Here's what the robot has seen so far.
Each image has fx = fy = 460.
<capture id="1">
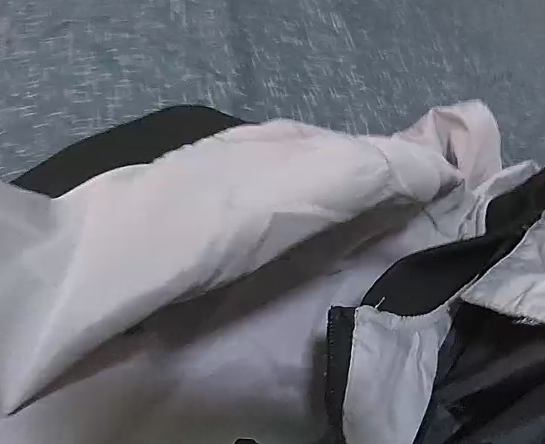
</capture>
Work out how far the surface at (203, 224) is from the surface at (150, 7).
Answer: ~23.3 centimeters.
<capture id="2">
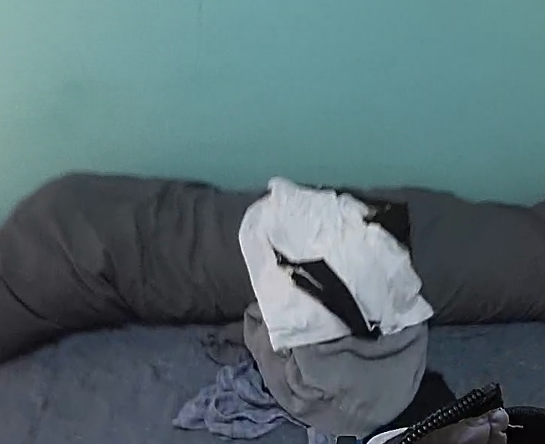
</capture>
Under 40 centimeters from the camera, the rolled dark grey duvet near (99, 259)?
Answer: No.
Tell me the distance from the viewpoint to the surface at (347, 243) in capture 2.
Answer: ~82.5 centimeters.
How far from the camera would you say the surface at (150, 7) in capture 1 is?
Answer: ~31.4 centimeters.
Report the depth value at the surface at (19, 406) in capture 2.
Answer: ~68.1 centimeters.
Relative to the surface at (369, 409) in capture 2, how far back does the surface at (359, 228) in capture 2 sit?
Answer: ~17.9 centimeters.
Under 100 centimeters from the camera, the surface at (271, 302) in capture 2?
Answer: Yes.
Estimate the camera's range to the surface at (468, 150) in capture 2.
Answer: ~104.4 centimeters.
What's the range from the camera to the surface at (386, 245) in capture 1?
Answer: ~23.5 centimeters.
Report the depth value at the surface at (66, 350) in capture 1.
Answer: ~14.9 centimeters.
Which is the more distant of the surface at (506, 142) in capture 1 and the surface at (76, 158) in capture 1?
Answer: The surface at (506, 142) in capture 1.
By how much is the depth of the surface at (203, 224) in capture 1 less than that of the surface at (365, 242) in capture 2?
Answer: 65.7 centimeters.
